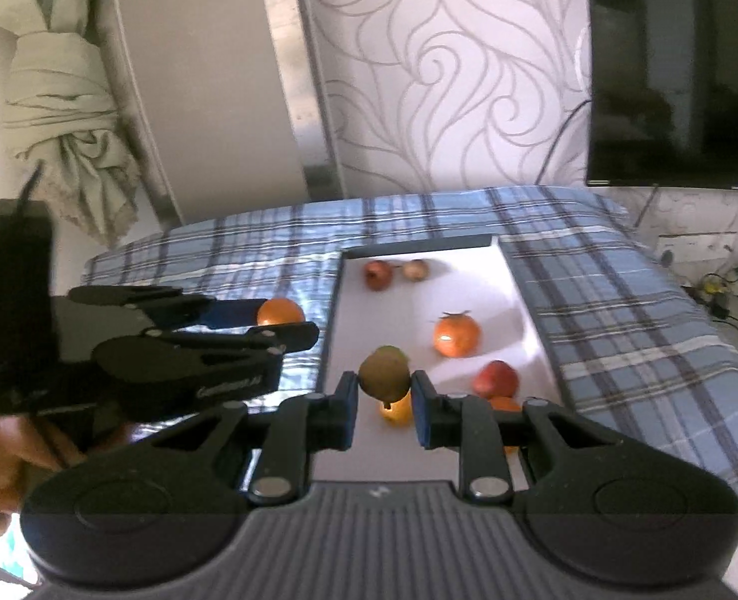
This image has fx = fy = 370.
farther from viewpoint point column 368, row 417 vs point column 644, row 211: point column 644, row 211
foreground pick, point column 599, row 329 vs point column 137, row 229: point column 599, row 329
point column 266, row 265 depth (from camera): 490 mm
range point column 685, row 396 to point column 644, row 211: 640 mm
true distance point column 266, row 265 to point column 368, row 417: 288 mm
